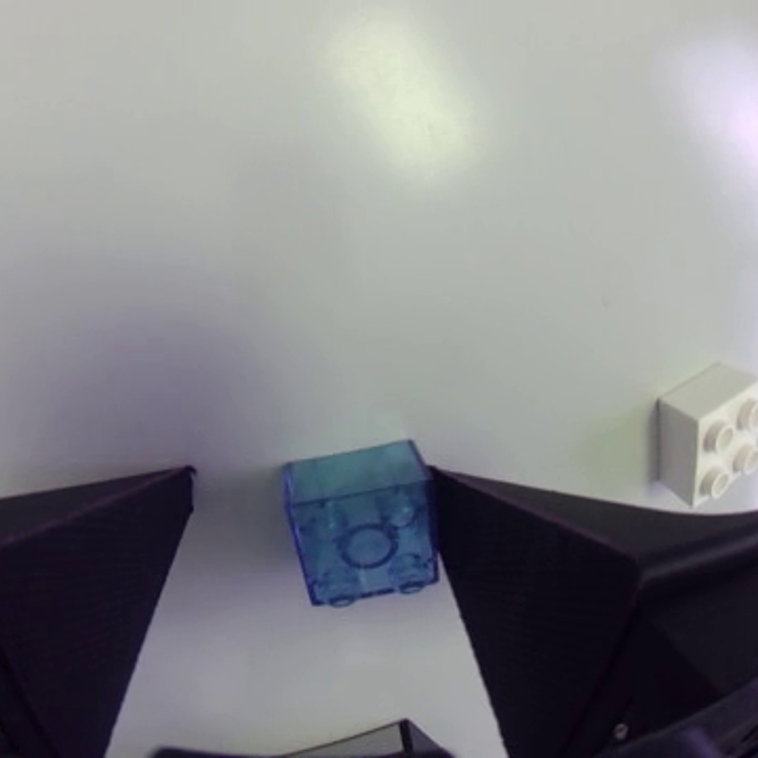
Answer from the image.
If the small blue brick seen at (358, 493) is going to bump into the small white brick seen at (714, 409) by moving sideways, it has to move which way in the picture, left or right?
right

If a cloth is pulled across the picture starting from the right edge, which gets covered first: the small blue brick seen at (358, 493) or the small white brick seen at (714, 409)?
the small white brick

